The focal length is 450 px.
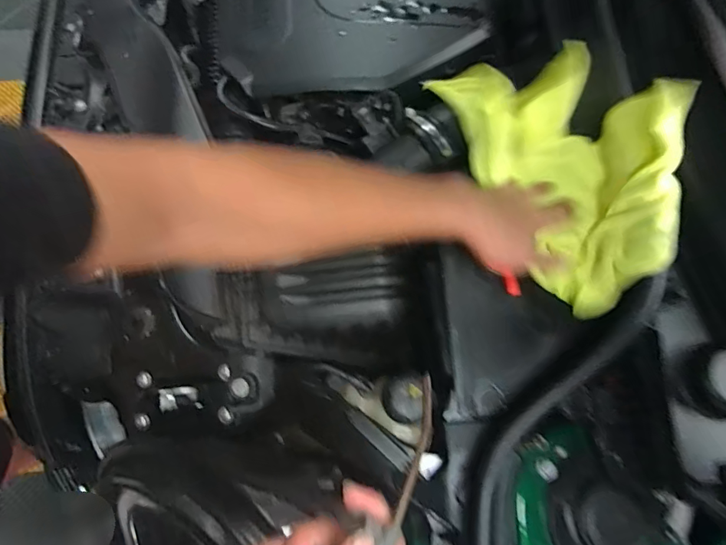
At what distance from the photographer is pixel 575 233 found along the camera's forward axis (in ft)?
1.668

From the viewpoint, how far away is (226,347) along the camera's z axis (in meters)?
0.551

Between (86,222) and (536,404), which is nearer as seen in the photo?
(86,222)

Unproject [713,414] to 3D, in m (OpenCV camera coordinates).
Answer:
(0.367, 0.149, 0.474)

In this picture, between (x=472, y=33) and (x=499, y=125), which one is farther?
(x=472, y=33)

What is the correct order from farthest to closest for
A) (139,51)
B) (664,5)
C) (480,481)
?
1. (139,51)
2. (664,5)
3. (480,481)

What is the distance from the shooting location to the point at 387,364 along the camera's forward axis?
1.901 feet

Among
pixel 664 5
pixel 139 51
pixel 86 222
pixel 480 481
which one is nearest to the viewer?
pixel 86 222

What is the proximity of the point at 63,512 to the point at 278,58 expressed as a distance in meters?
1.215

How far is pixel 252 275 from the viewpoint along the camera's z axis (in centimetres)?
54.2

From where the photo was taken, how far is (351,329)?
0.531 meters

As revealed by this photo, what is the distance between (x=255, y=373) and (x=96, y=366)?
251 mm

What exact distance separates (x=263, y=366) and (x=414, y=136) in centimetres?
33.0

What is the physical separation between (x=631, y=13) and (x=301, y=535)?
674mm

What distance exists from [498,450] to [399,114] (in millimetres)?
387

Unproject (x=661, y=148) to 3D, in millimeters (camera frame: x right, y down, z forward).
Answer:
(295, -122, 447)

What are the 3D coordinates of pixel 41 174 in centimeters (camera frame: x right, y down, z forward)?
(-14.6, -4.5, 20.7)

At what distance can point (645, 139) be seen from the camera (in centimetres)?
45.3

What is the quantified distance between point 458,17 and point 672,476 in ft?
1.941

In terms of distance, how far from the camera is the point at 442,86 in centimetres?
54.4

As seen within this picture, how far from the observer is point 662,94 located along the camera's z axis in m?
0.442

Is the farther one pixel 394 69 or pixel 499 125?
pixel 394 69

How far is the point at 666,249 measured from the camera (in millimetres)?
444
